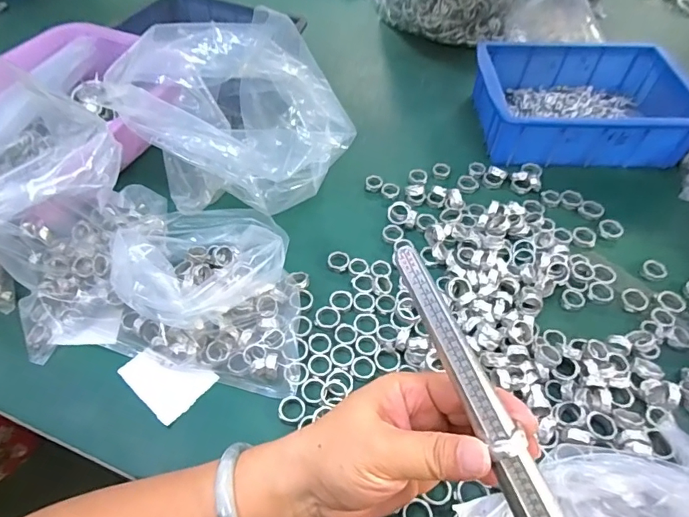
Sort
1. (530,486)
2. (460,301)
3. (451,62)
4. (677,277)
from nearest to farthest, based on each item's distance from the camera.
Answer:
(530,486) → (460,301) → (677,277) → (451,62)

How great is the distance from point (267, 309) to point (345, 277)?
0.290 feet

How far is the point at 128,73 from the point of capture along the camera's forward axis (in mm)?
470

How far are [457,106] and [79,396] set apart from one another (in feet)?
1.877

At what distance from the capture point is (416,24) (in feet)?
2.389

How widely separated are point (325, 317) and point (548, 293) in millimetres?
216

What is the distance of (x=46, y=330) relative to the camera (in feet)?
1.298

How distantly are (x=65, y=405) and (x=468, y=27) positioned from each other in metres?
0.724

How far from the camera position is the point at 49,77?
52.7 cm

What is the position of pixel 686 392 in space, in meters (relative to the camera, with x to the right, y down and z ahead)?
(0.282, 0.111, 0.395)

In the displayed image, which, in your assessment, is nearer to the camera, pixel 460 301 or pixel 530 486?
pixel 530 486

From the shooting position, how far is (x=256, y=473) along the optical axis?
245mm

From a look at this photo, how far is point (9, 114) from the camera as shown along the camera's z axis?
1.612 feet

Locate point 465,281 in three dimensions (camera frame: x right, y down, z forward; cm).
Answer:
(11.3, 2.2, 44.1)

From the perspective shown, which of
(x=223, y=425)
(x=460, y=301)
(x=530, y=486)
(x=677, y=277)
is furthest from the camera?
(x=677, y=277)

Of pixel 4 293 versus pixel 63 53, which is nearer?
pixel 4 293

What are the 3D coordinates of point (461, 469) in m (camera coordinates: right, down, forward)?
(0.053, 0.097, 0.213)

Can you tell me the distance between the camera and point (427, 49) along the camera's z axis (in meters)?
0.746

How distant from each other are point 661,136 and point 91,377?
64.6cm

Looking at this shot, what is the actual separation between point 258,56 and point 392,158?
209mm

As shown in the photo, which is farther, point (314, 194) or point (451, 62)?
point (451, 62)

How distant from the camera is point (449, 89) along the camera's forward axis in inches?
26.70

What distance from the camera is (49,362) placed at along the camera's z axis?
38.9cm
